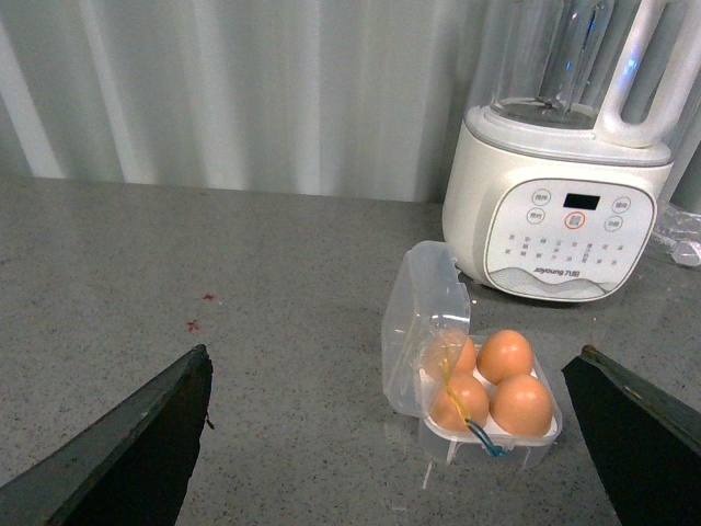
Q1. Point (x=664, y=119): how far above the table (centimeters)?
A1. 20

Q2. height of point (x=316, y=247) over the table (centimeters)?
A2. 0

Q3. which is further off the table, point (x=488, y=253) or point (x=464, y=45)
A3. point (x=464, y=45)

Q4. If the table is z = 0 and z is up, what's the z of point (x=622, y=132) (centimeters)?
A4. 19

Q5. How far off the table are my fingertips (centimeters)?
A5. 20

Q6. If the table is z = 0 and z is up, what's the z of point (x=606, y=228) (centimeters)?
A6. 11

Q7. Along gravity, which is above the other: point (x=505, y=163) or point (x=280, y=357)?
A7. point (x=505, y=163)

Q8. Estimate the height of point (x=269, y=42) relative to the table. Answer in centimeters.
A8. 22

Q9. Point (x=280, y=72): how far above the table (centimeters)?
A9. 19

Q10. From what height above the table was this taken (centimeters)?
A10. 27

